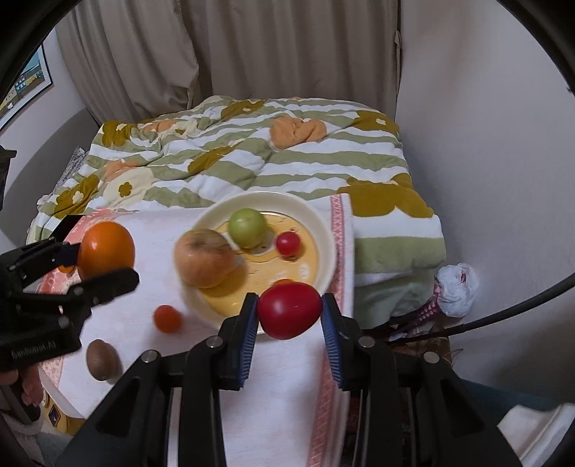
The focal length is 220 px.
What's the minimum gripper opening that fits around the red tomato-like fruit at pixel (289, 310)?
3.3cm.
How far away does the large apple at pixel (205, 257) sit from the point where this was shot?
21.6cm.
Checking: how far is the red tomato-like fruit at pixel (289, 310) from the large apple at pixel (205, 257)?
14.4cm.
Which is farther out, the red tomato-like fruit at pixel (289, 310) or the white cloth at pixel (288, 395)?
The white cloth.
